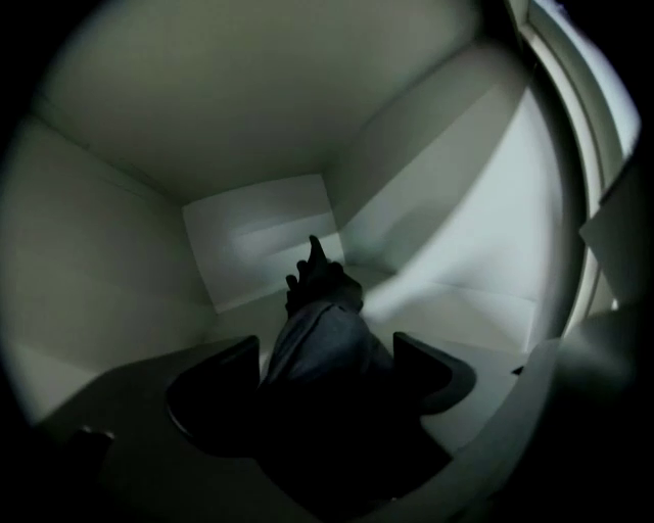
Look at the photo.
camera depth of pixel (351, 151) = 22.7cm
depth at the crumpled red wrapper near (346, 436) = no crumpled red wrapper visible
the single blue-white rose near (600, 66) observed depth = not in the image
